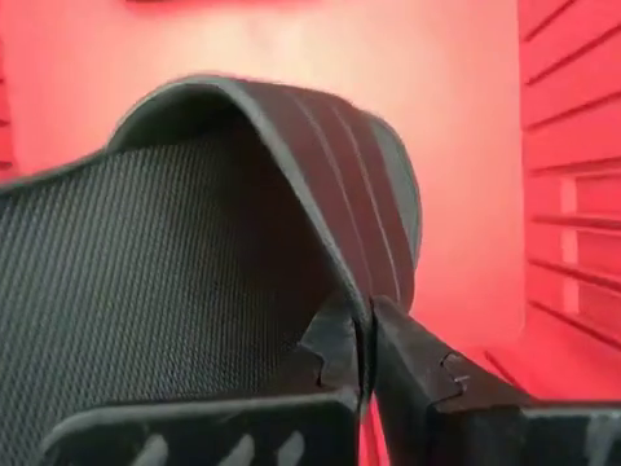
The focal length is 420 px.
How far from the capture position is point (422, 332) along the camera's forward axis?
8.2 centimetres

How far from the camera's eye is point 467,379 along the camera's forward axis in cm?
6.3

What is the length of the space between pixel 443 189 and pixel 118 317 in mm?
256

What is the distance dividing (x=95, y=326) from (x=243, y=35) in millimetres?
266

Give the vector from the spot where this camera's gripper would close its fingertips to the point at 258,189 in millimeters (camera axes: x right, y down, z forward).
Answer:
(-32, -35, 36)

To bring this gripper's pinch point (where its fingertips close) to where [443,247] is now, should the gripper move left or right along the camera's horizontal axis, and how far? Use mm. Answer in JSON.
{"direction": "right", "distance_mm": 88}

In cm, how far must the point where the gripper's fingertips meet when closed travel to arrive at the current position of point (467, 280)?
23.5

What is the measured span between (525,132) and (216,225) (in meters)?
0.26

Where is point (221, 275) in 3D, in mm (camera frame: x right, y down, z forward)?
(-29, 14, 139)

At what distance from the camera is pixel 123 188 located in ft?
0.39

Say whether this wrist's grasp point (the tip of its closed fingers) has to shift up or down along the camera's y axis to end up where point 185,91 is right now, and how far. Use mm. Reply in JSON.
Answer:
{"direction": "up", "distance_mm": 54}

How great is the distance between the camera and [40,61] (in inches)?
12.97

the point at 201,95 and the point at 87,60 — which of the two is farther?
the point at 87,60

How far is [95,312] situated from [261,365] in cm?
5.3

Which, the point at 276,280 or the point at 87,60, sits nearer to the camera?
the point at 276,280

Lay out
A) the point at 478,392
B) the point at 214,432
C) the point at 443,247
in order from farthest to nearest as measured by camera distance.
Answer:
the point at 443,247 → the point at 478,392 → the point at 214,432

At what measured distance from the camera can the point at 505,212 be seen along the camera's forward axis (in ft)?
1.03

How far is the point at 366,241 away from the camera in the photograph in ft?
0.37

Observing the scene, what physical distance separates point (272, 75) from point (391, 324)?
27.4cm

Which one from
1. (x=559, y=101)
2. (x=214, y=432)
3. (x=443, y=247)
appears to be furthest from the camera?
(x=443, y=247)

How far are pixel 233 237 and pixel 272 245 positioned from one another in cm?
1.4

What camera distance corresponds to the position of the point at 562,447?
0.04 meters

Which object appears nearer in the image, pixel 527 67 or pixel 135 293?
pixel 135 293

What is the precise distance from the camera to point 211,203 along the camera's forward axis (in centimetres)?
13.7

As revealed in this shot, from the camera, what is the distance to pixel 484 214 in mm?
315

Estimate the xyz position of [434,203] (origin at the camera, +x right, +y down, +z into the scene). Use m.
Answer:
(0.094, -0.022, 0.316)

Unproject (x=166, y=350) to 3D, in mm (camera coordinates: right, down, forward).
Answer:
(-44, 36, 128)
